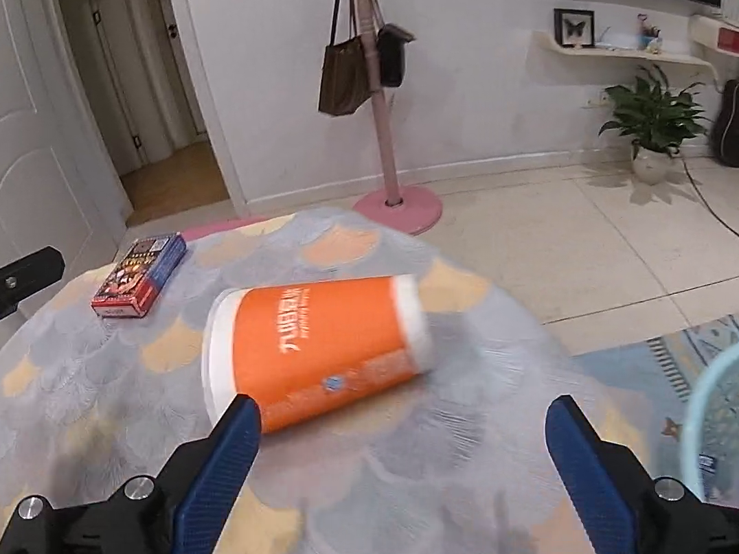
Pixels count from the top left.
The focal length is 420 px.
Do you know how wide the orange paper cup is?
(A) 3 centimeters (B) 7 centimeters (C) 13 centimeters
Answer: B
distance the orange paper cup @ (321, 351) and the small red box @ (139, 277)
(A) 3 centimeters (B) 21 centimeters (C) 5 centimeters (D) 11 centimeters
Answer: B
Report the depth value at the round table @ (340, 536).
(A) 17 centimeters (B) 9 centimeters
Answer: A
